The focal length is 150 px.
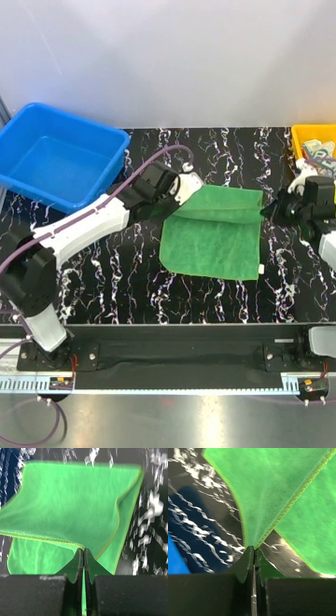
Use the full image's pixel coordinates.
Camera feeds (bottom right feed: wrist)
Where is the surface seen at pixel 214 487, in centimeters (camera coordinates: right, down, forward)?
(-7.1, -8.3, 28.0)

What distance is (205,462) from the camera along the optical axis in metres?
0.28

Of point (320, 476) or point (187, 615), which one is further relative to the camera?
point (320, 476)

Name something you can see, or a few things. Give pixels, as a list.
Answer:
- cloth [286,489]

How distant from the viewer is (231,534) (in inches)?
11.44

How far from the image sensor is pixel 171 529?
339 millimetres

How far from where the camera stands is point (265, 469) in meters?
0.23

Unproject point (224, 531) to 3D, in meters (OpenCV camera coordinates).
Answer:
(-0.054, -0.001, 0.295)

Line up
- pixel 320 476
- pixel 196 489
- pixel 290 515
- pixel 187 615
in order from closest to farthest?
pixel 187 615
pixel 320 476
pixel 290 515
pixel 196 489

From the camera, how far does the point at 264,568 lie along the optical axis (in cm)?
9.0

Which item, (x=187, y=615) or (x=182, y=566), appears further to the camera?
(x=182, y=566)

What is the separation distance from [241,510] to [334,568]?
0.595 feet

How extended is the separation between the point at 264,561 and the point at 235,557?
8.04 inches

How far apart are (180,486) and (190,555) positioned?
149 millimetres

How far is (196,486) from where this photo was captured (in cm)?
29.3

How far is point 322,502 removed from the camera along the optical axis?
0.734 ft

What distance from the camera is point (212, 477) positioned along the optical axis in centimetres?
27.7

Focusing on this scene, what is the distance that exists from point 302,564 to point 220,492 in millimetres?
199
